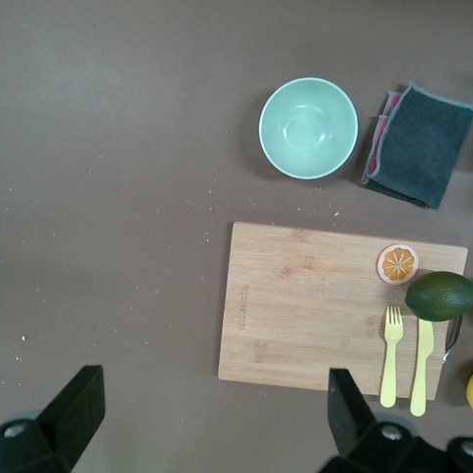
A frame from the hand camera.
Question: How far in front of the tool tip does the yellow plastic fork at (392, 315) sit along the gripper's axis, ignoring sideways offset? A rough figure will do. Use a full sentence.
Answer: Along the gripper's pointing direction, the yellow plastic fork at (392, 315) lies ahead of the fingertips by 360 mm.

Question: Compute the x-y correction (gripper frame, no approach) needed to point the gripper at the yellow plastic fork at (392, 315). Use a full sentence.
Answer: To line the gripper up with the yellow plastic fork at (392, 315) in its own frame, it should move 222 mm right and 92 mm down.

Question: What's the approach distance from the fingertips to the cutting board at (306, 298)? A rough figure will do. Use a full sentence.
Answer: The forward distance from the fingertips along the gripper's pointing direction to the cutting board at (306, 298) is 369 mm.

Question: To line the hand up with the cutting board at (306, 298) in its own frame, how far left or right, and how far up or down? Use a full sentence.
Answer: The alignment correction needed for the cutting board at (306, 298) in the end effector's frame is 102 mm right and 68 mm down.

